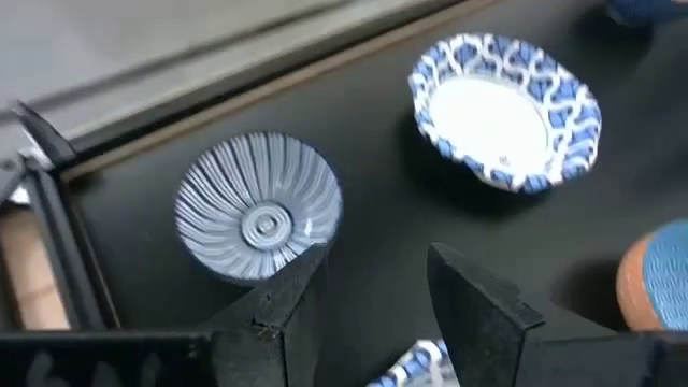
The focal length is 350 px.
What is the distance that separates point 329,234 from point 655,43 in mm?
499

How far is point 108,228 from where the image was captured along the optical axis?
0.297m

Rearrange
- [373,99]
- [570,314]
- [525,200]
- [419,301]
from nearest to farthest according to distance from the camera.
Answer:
[570,314] < [419,301] < [525,200] < [373,99]

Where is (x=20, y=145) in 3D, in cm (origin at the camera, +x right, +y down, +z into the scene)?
(-30.3, -4.8, 32.0)

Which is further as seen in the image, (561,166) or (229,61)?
(229,61)

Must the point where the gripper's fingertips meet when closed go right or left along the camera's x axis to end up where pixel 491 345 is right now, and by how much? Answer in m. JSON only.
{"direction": "right", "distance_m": 0.018}

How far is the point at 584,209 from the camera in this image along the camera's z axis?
0.331 metres

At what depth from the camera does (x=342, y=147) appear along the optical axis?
1.133 feet

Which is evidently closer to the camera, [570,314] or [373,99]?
[570,314]

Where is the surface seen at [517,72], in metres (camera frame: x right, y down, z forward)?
(0.185, -0.135, 0.375)

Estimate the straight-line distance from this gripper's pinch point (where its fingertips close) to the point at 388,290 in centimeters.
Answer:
18.6

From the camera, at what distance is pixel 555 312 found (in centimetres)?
6.4

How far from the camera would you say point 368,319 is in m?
0.274

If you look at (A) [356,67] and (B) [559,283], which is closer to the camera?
(B) [559,283]

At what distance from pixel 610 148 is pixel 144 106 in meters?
0.484

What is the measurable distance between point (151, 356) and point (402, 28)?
461 millimetres

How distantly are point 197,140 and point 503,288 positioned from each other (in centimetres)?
33.1

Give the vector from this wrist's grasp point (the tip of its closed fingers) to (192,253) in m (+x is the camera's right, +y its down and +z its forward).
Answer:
(-0.123, 0.022, 0.144)

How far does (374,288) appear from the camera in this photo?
28.5 cm

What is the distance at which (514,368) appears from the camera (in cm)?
6.1

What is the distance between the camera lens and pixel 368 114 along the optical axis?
1.198 ft

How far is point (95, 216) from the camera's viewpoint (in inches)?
11.87

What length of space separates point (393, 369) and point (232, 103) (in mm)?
292

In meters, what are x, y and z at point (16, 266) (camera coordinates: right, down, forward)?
(-0.263, 0.055, 0.274)

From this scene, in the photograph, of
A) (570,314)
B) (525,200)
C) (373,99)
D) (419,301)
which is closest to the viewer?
(570,314)

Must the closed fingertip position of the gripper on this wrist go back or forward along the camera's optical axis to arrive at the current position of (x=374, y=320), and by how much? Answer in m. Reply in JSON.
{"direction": "forward", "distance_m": 0.165}

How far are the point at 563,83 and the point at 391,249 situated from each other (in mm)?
250
